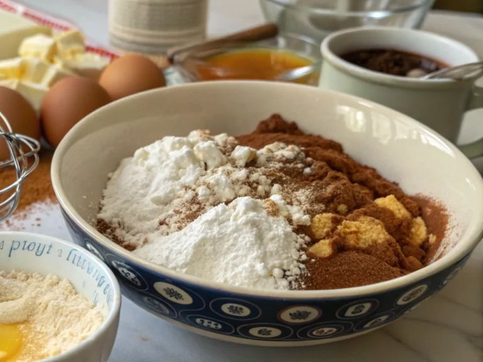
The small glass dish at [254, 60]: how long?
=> 11.1cm.
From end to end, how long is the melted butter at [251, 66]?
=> 8.8cm.
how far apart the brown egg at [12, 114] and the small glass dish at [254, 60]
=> 20.3cm.
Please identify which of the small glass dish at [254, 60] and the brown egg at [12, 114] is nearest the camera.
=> The brown egg.
